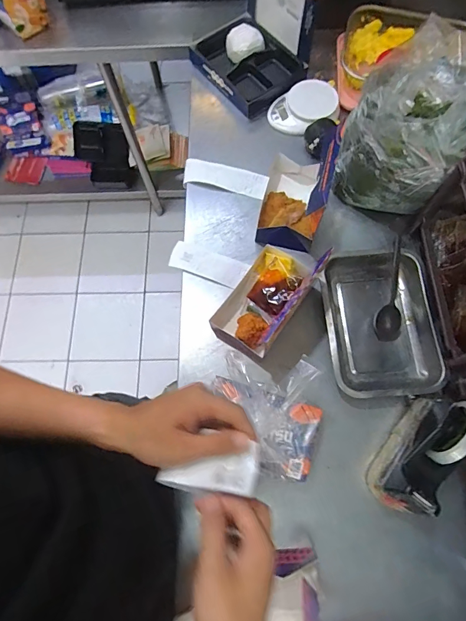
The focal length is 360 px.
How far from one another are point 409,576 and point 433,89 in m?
0.805

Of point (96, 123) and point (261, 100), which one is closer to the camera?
point (261, 100)

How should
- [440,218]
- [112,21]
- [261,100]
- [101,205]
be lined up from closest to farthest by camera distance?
[440,218] < [261,100] < [112,21] < [101,205]

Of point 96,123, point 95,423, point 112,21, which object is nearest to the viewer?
point 95,423

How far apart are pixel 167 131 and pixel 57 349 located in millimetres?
1063

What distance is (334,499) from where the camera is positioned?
58.1 cm

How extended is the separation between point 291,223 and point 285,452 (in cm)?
41.6

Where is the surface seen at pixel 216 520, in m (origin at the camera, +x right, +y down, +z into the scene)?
(-0.016, 0.201, 0.347)

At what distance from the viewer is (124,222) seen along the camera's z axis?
66.89 inches

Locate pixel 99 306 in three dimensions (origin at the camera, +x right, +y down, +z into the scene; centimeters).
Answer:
(-59.6, -1.7, 162.5)

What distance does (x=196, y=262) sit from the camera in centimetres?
71.3

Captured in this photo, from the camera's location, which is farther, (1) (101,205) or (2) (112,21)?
(1) (101,205)

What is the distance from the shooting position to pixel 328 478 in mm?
592

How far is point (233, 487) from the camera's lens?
36.4 centimetres

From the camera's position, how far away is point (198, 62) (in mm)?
876

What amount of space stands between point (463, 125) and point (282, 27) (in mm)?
476

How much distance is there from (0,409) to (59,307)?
1.367 m

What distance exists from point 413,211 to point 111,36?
91.8 cm

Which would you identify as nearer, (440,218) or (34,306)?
(440,218)

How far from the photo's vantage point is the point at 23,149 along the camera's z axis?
1610mm

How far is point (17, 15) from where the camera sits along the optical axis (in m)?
0.897

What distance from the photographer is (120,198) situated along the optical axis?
1.637 metres

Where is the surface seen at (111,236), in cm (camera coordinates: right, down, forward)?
(-58.0, -35.2, 172.7)
